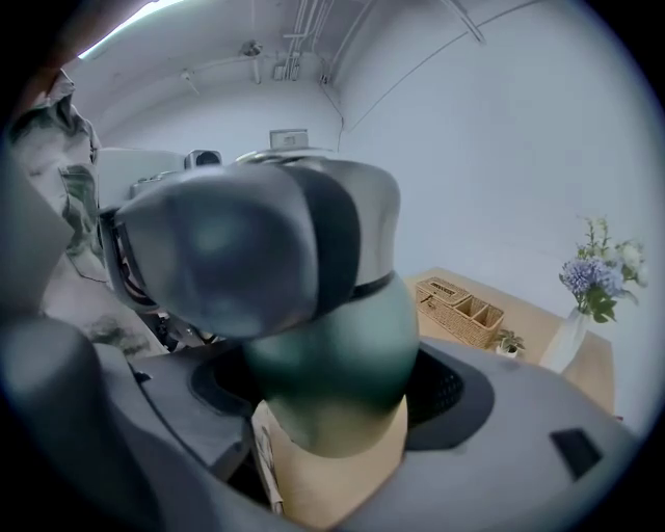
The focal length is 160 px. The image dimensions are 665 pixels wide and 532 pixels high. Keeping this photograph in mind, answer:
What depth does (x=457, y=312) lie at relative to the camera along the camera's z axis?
39.2 cm

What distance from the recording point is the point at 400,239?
4.366 ft

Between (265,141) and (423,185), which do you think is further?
(265,141)

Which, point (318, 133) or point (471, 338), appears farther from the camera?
point (318, 133)

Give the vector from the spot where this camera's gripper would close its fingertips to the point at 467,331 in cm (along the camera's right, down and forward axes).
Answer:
(40.7, 16.2, 25.5)

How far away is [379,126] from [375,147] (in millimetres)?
203

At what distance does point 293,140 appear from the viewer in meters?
1.686

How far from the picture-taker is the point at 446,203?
32.50 inches

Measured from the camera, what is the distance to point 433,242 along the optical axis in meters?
0.990

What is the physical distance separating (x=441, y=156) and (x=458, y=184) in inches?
8.64

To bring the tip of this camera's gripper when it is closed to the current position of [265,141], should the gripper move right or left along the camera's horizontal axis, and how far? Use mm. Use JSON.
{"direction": "left", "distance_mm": 834}

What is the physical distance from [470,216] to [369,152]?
3.957ft

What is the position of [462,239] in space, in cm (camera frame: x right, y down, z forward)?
(76.5, -12.2, 77.2)

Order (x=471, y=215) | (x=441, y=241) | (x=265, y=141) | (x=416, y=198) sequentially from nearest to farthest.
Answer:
(x=471, y=215)
(x=441, y=241)
(x=416, y=198)
(x=265, y=141)

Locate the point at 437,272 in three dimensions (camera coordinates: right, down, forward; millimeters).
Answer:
(655, 79, 878)

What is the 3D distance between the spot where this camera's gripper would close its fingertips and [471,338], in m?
0.511

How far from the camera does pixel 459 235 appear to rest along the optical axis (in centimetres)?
78.7

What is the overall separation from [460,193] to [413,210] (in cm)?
41.3

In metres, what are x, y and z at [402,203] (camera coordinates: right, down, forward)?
(0.576, -0.475, 1.205)

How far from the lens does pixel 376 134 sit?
124.1 cm

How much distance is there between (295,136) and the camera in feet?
5.493

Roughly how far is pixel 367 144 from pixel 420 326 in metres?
1.719

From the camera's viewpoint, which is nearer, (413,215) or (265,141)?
(413,215)

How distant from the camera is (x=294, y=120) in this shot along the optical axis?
159.5 cm

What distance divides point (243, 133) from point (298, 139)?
0.706 m

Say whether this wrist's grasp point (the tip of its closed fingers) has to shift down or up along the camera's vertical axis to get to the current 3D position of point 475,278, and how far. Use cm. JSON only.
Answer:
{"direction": "down", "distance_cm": 5.6}

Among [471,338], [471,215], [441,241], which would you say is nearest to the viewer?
[471,338]
